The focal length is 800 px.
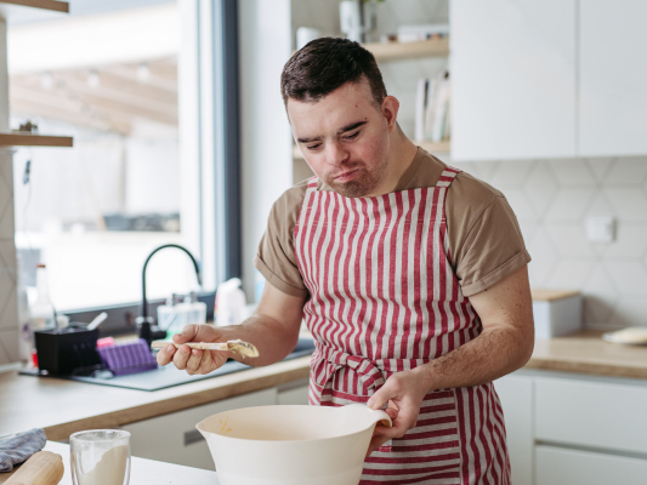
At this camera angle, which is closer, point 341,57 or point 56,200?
point 341,57

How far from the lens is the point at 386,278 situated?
1524 millimetres

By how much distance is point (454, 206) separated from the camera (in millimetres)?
1484

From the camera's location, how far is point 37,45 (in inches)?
102

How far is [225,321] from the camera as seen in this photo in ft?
9.13

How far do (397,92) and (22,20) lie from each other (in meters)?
1.51

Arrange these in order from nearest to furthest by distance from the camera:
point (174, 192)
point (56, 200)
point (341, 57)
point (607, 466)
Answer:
point (341, 57) < point (607, 466) < point (56, 200) < point (174, 192)

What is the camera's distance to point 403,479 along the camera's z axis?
1495 mm

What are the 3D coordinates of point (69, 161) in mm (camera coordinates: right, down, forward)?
(-879, -280, 2742)

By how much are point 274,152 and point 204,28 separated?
0.59m

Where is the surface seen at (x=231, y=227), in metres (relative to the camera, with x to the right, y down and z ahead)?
(-0.38, -0.06, 3.30)

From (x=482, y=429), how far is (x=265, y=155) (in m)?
1.92

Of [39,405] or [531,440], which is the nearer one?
[39,405]

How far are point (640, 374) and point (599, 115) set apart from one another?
0.82m

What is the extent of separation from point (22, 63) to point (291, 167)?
107 cm

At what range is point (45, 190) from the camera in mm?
2622

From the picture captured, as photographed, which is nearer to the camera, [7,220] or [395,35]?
[7,220]

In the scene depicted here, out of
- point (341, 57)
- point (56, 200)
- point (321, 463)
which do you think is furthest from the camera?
point (56, 200)

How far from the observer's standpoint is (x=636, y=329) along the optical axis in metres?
2.61

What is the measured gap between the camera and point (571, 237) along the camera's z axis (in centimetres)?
291

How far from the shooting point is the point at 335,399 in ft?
5.21

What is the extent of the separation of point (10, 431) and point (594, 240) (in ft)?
6.81

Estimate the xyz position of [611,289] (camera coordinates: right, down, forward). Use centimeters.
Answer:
(102, 17, 286)
